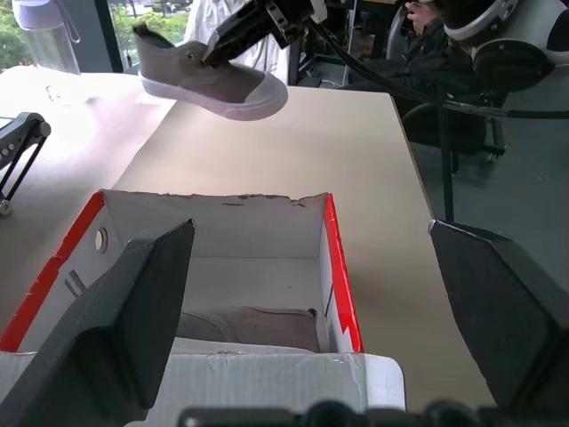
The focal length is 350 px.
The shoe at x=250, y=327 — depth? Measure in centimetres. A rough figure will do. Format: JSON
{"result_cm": 24}
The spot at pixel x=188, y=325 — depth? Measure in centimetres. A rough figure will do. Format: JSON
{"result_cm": 22}
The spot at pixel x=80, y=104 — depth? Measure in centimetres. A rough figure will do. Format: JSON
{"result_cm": 58}
